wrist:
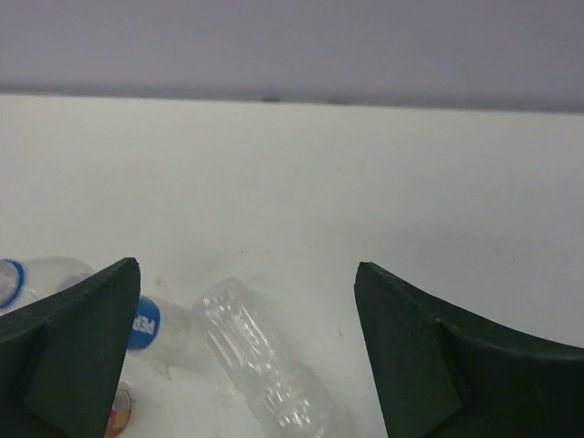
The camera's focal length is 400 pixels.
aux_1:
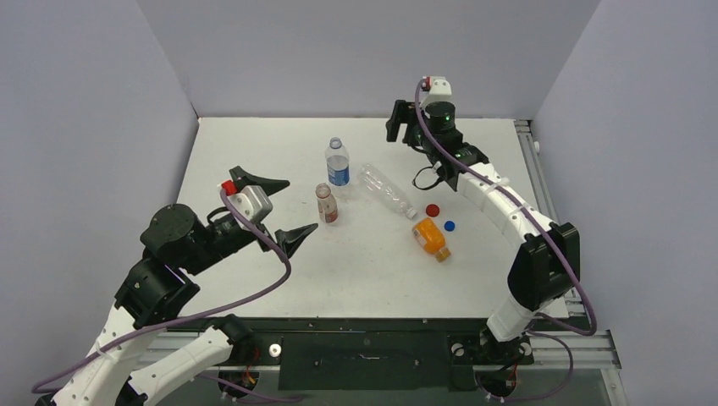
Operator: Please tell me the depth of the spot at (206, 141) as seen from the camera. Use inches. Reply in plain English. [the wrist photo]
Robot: The distance between the lens and the spot at (206, 141) is 20.1 inches.
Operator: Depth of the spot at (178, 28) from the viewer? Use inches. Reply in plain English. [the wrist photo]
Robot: Relative to the camera, the spot at (178, 28) sits at a depth of 17.0 inches.
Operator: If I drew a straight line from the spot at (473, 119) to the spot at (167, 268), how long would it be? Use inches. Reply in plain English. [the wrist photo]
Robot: A straight line from the spot at (473, 119) to the spot at (167, 268) would be 15.3 inches long.
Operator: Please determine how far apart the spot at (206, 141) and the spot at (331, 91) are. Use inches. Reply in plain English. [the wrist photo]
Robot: The actual distance between the spot at (206, 141) and the spot at (331, 91) is close to 6.7 inches.
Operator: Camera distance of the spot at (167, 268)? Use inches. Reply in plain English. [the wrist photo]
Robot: Measured from the camera, the spot at (167, 268) is 17.7 inches away.
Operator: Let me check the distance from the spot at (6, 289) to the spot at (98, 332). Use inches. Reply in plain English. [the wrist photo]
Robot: The spot at (98, 332) lies at a distance from the spot at (6, 289) of about 6.2 inches.
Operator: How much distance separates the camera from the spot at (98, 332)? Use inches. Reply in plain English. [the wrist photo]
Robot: Seen from the camera, the spot at (98, 332) lies at a depth of 4.1 inches.
